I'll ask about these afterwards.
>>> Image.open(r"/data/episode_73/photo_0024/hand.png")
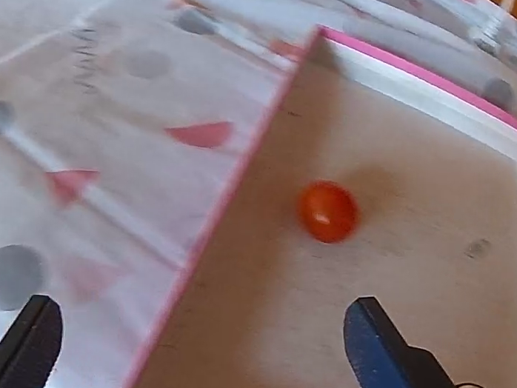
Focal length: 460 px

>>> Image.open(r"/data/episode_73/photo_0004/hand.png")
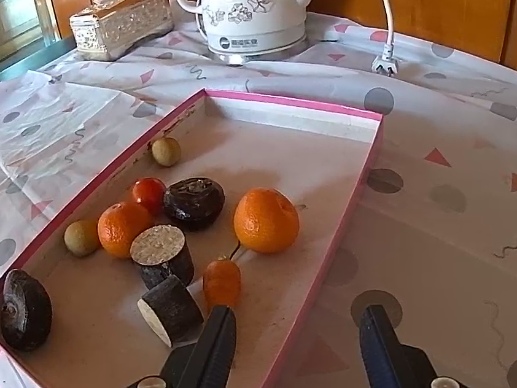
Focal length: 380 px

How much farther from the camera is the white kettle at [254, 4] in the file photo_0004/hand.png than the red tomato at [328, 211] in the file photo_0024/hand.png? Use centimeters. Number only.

23.1

